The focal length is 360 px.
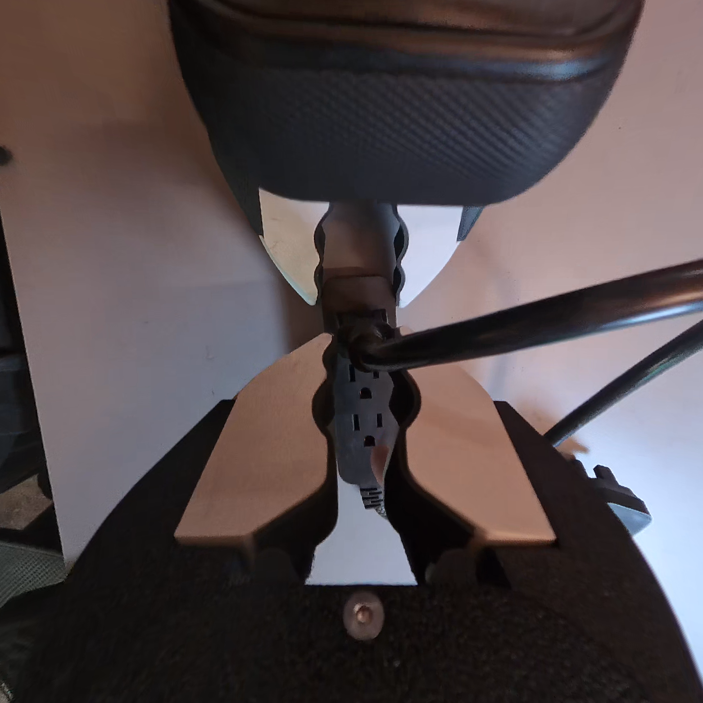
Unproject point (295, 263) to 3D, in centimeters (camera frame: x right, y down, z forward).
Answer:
(-2.4, -3.9, 16.4)

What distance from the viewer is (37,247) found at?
0.21m

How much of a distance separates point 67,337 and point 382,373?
18.5cm

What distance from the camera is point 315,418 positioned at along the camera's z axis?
8.9cm

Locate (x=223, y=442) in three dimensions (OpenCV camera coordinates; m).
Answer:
(-0.028, 0.020, 0.081)

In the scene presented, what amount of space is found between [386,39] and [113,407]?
0.834ft

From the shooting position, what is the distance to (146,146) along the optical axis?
0.19 meters

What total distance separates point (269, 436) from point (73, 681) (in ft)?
0.15

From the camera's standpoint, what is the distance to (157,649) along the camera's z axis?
4.7 centimetres

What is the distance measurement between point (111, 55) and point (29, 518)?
1389 mm

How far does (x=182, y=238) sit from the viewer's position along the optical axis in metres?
0.20

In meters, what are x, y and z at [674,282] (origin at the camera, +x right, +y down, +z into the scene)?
(0.048, -0.010, 0.051)

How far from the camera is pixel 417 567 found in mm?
208

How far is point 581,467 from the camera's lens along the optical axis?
0.21 meters

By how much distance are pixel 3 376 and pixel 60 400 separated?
3.3cm

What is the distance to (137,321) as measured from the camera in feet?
0.71

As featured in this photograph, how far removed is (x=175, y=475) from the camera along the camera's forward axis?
74 mm

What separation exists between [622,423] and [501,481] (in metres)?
0.21
